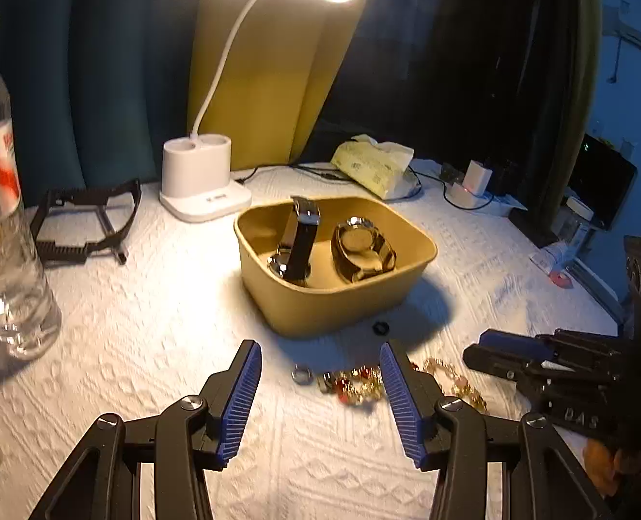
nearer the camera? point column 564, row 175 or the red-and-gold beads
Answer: red-and-gold beads
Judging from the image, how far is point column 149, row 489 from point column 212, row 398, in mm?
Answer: 100
